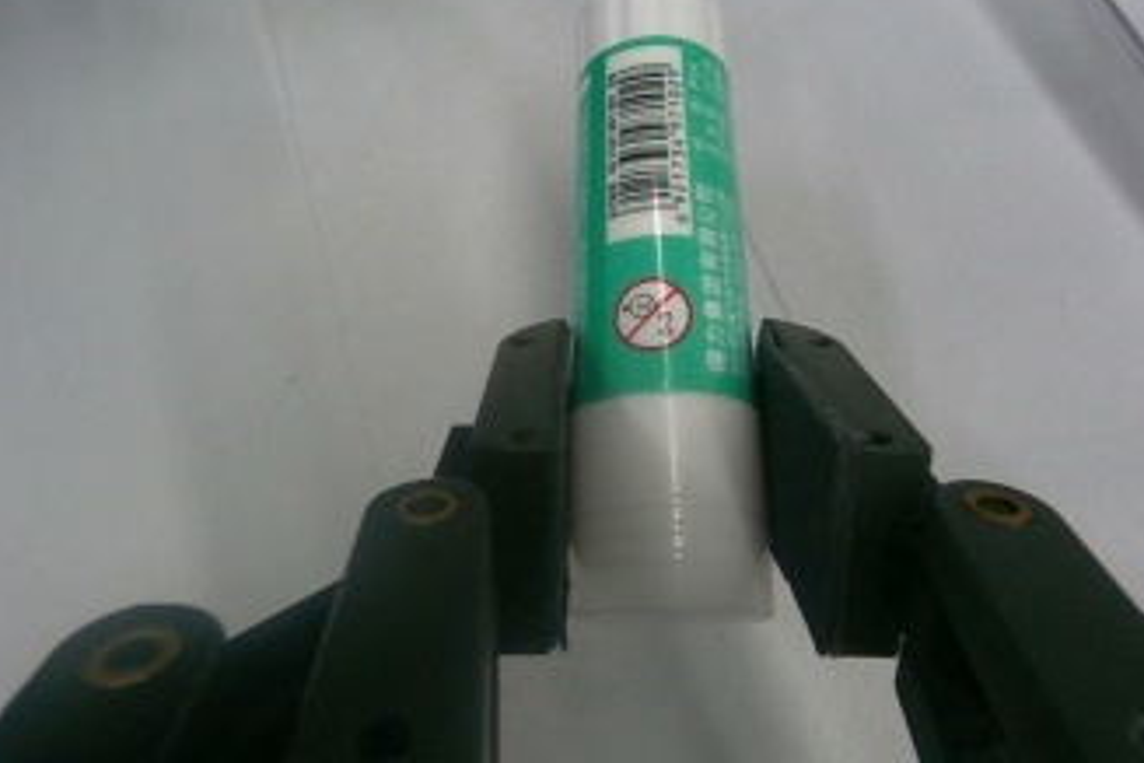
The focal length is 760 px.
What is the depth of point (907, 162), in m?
0.169
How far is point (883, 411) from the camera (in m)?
0.078
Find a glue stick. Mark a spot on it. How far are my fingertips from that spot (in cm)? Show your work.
Where the fingertips would meet: at (657, 386), depth ~ 11.2 cm
Glue stick: at (666, 467), depth ~ 8.6 cm
Forward = object depth - fingertip depth = 8.6 - 11.2 = -2.6 cm
Right of the fingertips ~ -0.1 cm
Down from the fingertips ~ 0.8 cm
Straight-line distance = sqrt(forward**2 + right**2 + down**2) = sqrt((-2.6)**2 + (-0.1)**2 + 0.8**2) = 2.7 cm
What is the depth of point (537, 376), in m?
0.089
